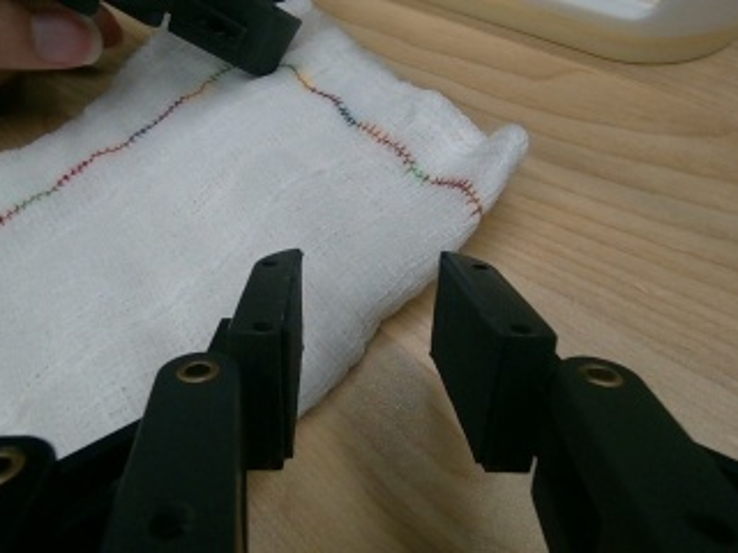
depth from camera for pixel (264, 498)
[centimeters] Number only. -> 10.6
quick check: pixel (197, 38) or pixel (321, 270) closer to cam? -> pixel (321, 270)
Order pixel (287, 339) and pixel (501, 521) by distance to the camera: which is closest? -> pixel (287, 339)
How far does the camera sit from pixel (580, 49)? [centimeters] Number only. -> 18.2
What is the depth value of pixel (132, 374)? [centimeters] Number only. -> 10.3
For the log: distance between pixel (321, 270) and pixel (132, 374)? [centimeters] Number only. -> 4.7
